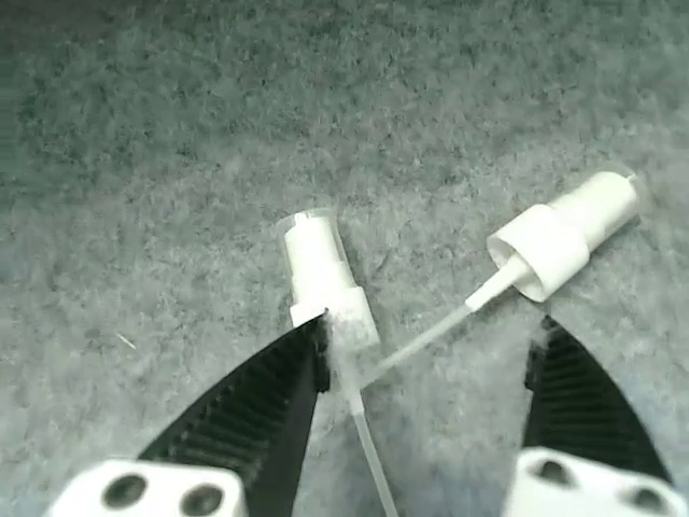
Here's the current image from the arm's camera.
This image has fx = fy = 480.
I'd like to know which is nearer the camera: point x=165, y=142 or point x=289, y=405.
point x=289, y=405
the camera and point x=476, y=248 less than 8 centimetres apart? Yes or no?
No.
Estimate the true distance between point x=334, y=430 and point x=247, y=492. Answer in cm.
7.9
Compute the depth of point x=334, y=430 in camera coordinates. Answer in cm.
15.3
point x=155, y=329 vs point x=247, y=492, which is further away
point x=155, y=329
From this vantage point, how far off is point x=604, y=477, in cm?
7.3
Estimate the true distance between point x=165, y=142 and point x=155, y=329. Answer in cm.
6.1
